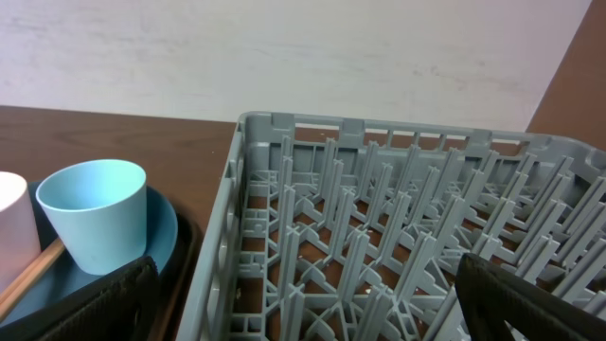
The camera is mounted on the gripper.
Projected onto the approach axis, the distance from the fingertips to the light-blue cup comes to 16.9cm.
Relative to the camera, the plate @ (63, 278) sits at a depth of 26.4cm.
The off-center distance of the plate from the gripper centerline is 20.6cm to the left.
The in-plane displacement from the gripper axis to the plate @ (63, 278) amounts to 20.6cm to the left and 12.5cm down.
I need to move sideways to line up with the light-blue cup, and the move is 19.2cm to the left.
